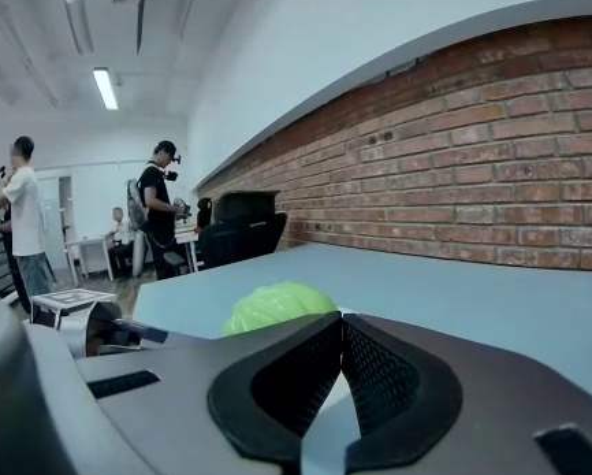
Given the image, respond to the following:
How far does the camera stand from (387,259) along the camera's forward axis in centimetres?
64.3

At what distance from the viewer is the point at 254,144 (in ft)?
4.490

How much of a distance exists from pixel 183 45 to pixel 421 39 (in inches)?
116.99

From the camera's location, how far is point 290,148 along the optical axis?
44.41 inches

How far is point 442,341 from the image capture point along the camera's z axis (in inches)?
2.73

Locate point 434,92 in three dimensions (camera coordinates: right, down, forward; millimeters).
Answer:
(400, -436, 435)

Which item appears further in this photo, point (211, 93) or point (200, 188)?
point (200, 188)

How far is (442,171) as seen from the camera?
1.587 ft

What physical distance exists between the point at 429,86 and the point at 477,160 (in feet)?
0.920

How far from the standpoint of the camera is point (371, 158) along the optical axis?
68.9 centimetres

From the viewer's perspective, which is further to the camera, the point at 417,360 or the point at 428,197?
the point at 428,197

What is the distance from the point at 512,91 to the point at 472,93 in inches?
4.39

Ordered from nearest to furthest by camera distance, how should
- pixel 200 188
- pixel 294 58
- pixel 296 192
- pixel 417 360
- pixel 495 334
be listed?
pixel 417 360 < pixel 495 334 < pixel 294 58 < pixel 296 192 < pixel 200 188

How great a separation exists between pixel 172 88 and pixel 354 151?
12.110 feet

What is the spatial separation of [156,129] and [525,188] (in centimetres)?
510.5

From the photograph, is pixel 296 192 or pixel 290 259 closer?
pixel 290 259

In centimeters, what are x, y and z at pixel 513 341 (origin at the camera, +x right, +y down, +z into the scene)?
(30.0, 16.8, 18.4)

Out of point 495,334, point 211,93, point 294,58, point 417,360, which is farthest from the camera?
point 211,93

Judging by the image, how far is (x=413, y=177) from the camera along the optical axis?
22.33 inches

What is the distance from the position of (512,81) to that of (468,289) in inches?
21.69

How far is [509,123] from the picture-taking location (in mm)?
293

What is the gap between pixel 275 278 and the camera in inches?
25.49

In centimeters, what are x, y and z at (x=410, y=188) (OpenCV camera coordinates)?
(36.9, -15.6, 58.4)
